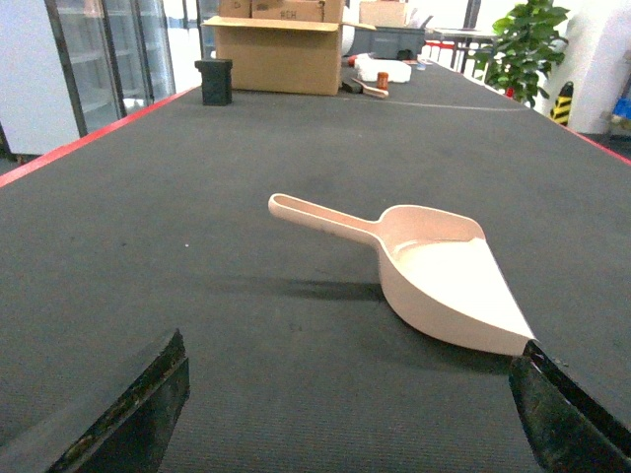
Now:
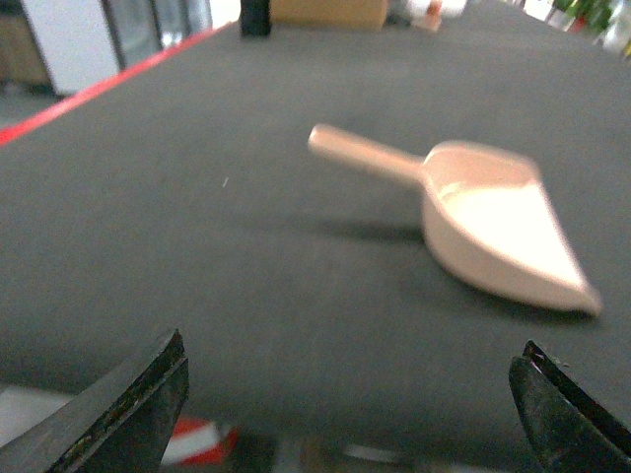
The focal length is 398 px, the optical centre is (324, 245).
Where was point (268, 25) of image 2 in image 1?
[229, 91]
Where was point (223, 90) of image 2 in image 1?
[184, 153]
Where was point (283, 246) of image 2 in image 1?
[245, 308]
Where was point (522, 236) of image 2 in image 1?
[472, 288]
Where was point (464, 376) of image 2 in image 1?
[426, 430]
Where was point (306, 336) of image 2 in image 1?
[269, 399]
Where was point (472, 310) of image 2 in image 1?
[430, 363]
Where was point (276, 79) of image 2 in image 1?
[237, 143]
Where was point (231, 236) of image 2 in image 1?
[192, 300]
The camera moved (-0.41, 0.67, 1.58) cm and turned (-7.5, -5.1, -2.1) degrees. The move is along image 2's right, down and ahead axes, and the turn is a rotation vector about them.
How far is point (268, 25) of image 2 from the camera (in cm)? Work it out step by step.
Match in image 1: (229, 91)
Lens distortion: small
Corrected for the turn = (229, 91) rotated by (7.5, 5.1, 2.1) degrees = (268, 28)
Parallax in y = 28 - 25 = 3 px, too small to triangulate
Depth by eye ≈ 120.2 cm
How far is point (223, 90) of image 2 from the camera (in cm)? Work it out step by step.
Match in image 1: (184, 153)
Lens distortion: small
Corrected for the turn = (184, 153) rotated by (7.5, 5.1, 2.1) degrees = (222, 95)
Parallax in y = 95 - 90 = 5 px, too small to triangulate
Depth by eye ≈ 81.8 cm
